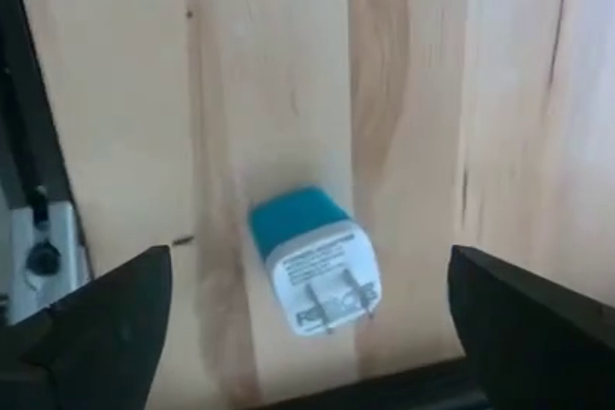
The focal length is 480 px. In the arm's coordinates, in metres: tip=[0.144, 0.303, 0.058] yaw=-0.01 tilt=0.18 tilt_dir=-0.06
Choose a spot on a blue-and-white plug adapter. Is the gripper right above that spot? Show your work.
Blue-and-white plug adapter: pixel (314, 245)
Going straight down, the gripper lands at: (270, 177)
Gap right in the picture ≈ 0.007 m
Gap up in the picture ≈ -0.010 m
Picture right, in the arm's axes = (cos(yaw), sin(yaw)) = (cos(-0.01), sin(-0.01)) = (1.000, -0.010)
Picture up, in the arm's axes = (-sin(yaw), cos(yaw)) = (0.010, 1.000)
Move = gap right × picture right + gap up × picture up = 0.007 × (1.000, -0.010) + (-0.010) × (0.010, 1.000) = (0.007, -0.010) m
Target = tip + move = (0.144, 0.303) + (0.007, -0.010) = (0.151, 0.293) m
Length of the move = √(0.007² + (-0.010)²) = 0.012 m
Lined up (within 0.02 m)? 0.012 < 0.02, so yes
